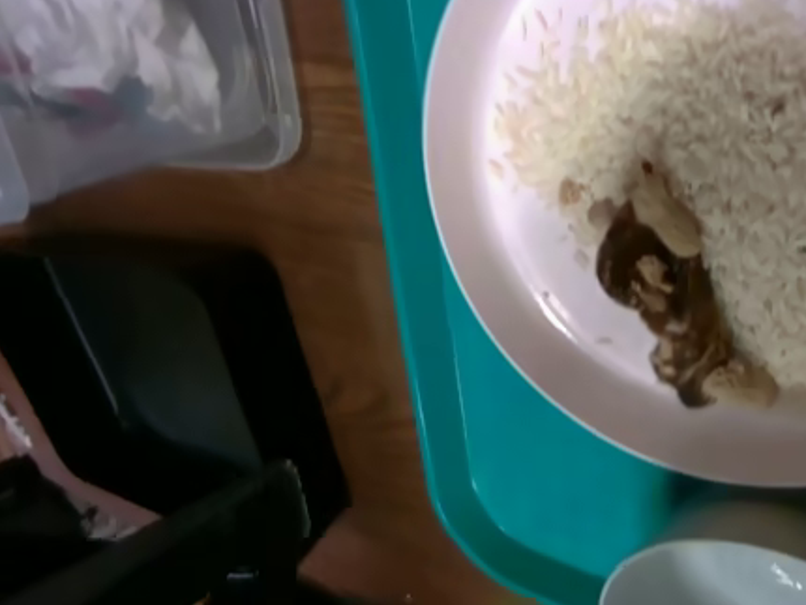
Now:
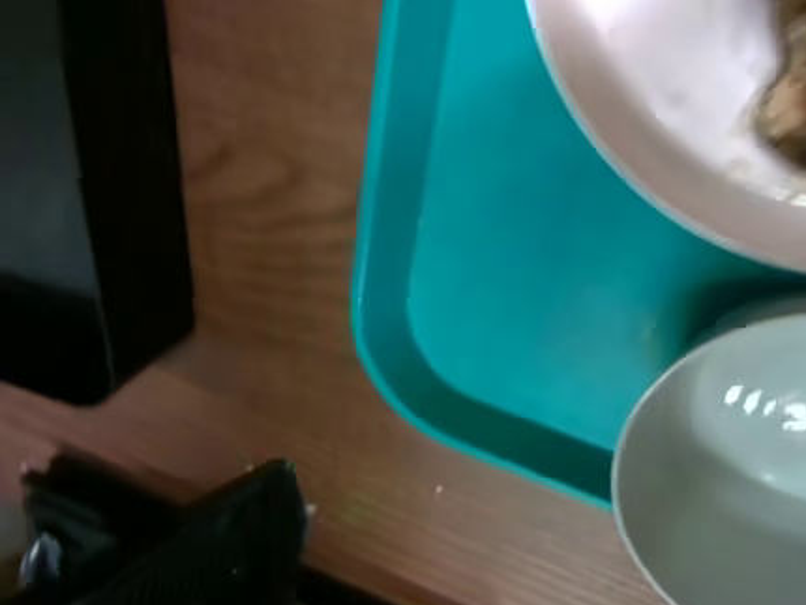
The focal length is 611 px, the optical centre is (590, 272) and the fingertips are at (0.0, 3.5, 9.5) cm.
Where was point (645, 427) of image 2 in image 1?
[622, 597]
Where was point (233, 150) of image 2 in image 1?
[345, 380]
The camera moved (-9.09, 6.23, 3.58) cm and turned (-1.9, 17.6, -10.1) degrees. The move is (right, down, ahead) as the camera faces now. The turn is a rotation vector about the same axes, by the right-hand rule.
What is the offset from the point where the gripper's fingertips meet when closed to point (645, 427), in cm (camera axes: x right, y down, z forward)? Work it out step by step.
In image 1: (622, 597)
Lens distortion: small
Corrected for the turn = (622, 597) rotated by (1.9, -17.6, 10.1) degrees = (374, 569)
Parallax in x = 374 - 645 = -271 px
Pixels from centre = 374 - 590 = -216 px
Depth = (focal length * move right - pixels from centre * move ahead) / parallax = (611 * (-9.09) - (-216) * 3.58) / (-271) = (-5553.99 - (-773.28)) / (-271) = -4780.71 / (-271) = 17.6 cm
Right of the camera = (x - centre x) * depth / focal length = (645 - 590) * 17.6 / 611 = 1.6 cm
Down from the camera = (y - centre y) * depth / focal length = (427 - 272) * 17.6 / 611 = 4.5 cm
Offset = (right, down, depth) - fingertips = (1.6, 4.5, 17.6) - (0.0, 3.5, 9.5) = (1.6, 1.0, 8.1) cm
Between the fingers? no
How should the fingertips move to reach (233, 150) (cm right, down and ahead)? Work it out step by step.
In image 1: (345, 380)
Lens distortion: small
Corrected for the turn = (345, 380) rotated by (1.9, -17.6, 10.1) degrees = (72, 307)
Parallax in x = 72 - 233 = -161 px
Pixels from centre = 72 - 590 = -518 px
Depth = (focal length * move right - pixels from centre * move ahead) / parallax = (611 * (-9.09) - (-518) * 3.58) / (-161) = (-5553.99 - (-1854.44)) / (-161) = -3699.55 / (-161) = 23.0 cm
Right of the camera: about -13.6 cm
Down from the camera: about -4.6 cm
Offset = (right, down, depth) - fingertips = (-13.6, -4.6, 23.0) - (0.0, 3.5, 9.5) = (-13.6, -8.1, 13.5) cm
Between the fingers? no
